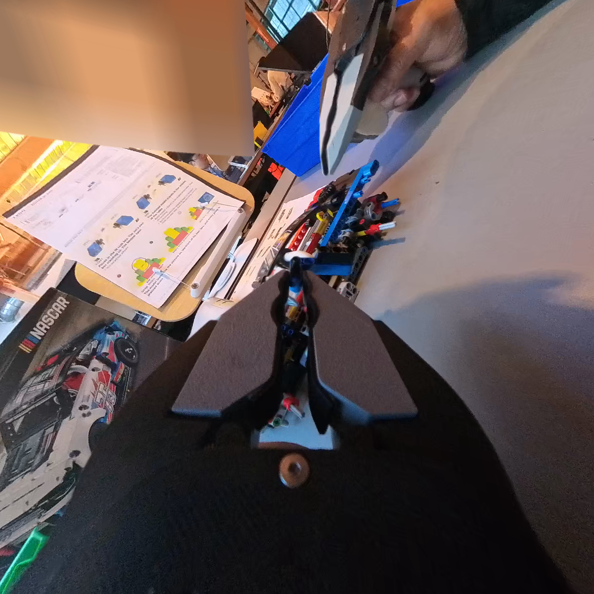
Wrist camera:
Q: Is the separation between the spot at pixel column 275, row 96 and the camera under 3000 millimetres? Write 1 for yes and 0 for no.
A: 0
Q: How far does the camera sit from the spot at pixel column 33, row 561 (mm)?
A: 42 millimetres
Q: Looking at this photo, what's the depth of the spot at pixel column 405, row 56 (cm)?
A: 23.9 centimetres
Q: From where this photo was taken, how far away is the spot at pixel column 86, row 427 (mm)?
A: 420 millimetres
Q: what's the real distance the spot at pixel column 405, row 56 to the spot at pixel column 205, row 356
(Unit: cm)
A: 32.4 centimetres
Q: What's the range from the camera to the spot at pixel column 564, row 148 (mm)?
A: 142 millimetres
